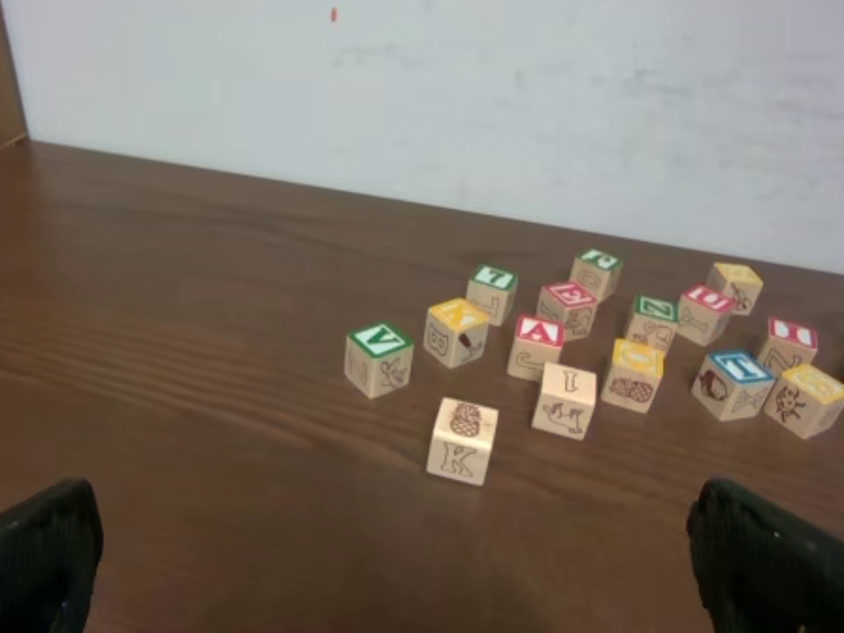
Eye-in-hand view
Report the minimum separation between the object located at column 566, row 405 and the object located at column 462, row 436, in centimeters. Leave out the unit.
3.7
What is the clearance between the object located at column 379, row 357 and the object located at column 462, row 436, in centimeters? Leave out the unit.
4.7
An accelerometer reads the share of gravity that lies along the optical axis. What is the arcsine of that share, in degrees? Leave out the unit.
33
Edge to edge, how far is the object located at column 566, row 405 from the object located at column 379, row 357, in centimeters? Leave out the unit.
7.5
